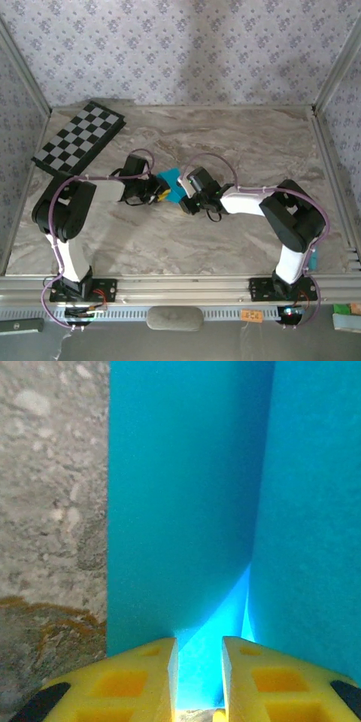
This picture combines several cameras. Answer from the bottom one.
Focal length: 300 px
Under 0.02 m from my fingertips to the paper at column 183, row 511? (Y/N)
N.
